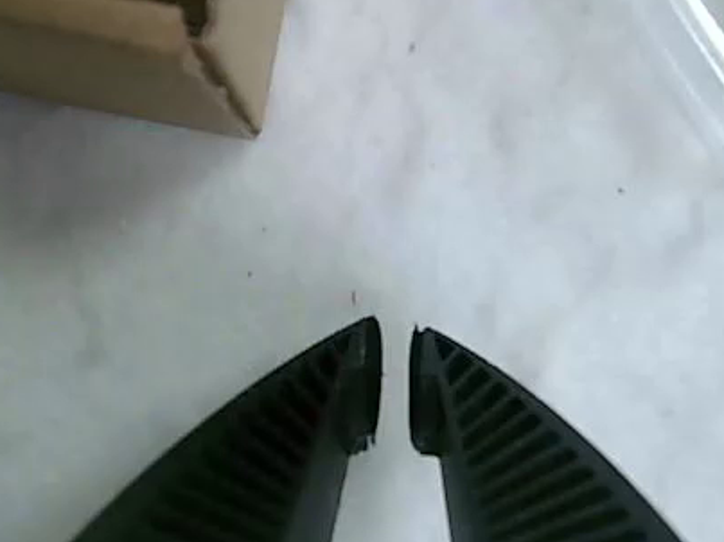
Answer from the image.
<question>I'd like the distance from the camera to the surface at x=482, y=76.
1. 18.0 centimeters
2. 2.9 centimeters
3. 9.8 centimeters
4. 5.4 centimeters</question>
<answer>1. 18.0 centimeters</answer>
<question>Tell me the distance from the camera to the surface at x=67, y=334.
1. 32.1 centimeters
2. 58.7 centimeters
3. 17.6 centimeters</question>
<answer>3. 17.6 centimeters</answer>
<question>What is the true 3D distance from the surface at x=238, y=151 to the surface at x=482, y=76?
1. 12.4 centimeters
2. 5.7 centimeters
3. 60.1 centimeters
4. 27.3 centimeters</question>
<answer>2. 5.7 centimeters</answer>
